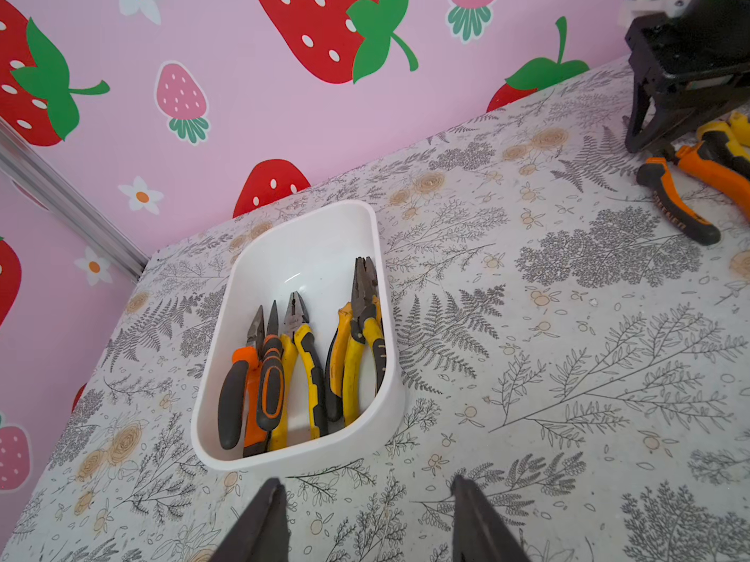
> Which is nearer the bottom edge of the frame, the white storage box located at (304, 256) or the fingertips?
The fingertips are nearer the bottom of the frame than the white storage box located at (304, 256).
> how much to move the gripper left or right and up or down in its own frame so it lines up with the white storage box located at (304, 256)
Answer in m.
Move the gripper 0.08 metres left and 0.06 metres down.
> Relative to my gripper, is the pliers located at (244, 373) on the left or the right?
For the pliers located at (244, 373), it's left.
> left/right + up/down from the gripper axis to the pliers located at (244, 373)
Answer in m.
The sideways and vertical offset from the gripper's axis to the pliers located at (244, 373) is 0.11 metres left and 0.09 metres down.
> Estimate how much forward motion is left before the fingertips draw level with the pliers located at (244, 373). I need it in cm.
16 centimetres in the pointing direction.
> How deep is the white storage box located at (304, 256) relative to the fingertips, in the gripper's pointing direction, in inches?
The white storage box located at (304, 256): 12 inches.
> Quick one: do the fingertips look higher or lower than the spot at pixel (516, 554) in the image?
The fingertips are higher in the image.
